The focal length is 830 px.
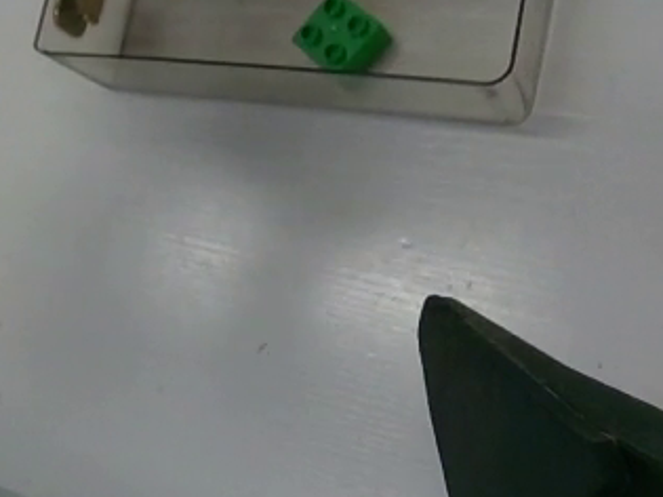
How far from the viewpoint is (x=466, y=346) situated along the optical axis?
0.127 metres

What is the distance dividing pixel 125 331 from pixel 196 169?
0.091 meters

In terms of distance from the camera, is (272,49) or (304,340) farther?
(272,49)

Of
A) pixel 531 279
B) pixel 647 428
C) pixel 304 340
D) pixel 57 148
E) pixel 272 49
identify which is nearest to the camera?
pixel 647 428

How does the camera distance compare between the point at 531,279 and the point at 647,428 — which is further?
the point at 531,279

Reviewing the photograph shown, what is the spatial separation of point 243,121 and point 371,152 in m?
0.071

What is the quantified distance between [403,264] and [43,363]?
20.2cm

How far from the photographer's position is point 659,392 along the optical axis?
0.338 m

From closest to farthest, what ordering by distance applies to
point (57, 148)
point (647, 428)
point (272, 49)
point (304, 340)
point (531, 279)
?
point (647, 428) → point (531, 279) → point (304, 340) → point (272, 49) → point (57, 148)

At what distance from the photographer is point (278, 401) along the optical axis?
1.267 feet

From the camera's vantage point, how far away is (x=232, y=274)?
404 mm

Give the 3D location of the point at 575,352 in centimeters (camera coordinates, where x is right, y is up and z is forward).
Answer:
(9.7, -4.2, 35.0)

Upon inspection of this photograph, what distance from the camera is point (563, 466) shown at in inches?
3.68

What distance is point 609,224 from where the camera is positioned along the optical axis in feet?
1.158

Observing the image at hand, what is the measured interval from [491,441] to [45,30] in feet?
1.123

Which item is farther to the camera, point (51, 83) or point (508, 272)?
point (51, 83)

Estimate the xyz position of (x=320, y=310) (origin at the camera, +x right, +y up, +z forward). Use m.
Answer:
(-0.006, -0.028, 0.387)

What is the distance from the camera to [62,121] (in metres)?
0.453

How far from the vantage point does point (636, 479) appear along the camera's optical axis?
0.079 m

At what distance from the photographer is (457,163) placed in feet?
1.238

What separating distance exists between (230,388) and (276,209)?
0.089 metres

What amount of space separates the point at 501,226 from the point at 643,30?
0.100m

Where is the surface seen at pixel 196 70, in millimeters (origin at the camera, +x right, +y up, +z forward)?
(-62, 81, 371)
